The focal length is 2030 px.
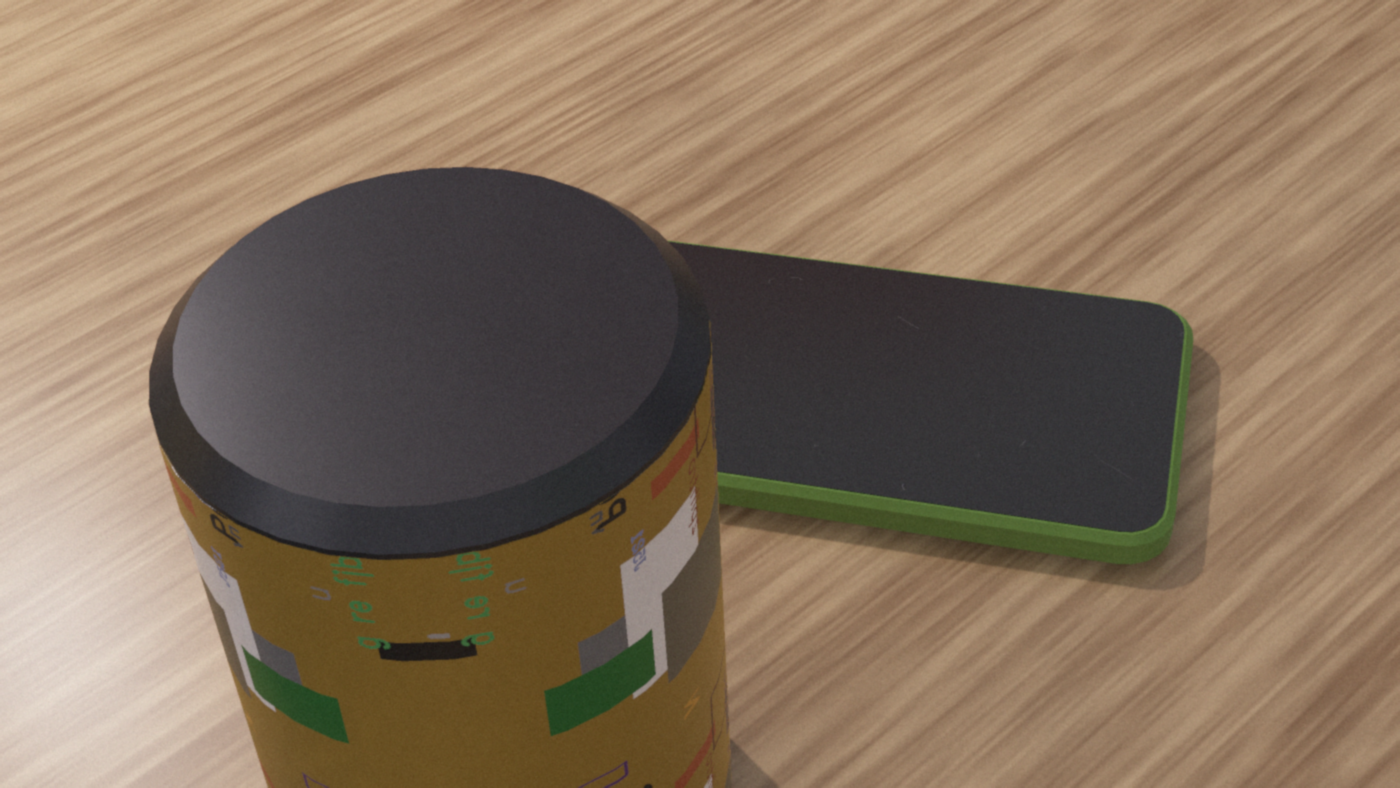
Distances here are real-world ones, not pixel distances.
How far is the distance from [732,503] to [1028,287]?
3.22 inches

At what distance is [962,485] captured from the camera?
380 mm

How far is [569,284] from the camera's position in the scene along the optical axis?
27.0cm

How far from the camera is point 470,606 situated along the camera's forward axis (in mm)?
249

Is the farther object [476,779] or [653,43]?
[653,43]

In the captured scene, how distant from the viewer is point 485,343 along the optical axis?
0.860 feet

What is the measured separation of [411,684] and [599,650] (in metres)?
0.025

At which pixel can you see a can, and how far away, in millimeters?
[456, 488], 244 millimeters

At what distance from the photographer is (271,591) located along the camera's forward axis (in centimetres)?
25.4

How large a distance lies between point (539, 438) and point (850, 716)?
4.89 inches

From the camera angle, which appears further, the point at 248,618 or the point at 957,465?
the point at 957,465

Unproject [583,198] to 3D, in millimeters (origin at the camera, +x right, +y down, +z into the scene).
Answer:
(-16, -27, 283)

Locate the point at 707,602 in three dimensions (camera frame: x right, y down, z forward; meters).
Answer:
(0.001, 0.029, 0.287)

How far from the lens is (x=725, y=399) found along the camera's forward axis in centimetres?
39.9

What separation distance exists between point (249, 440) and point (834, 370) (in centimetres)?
17.4

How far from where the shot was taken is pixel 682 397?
25.8 centimetres

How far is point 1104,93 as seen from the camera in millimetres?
481

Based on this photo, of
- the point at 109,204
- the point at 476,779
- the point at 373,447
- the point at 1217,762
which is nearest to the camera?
the point at 373,447
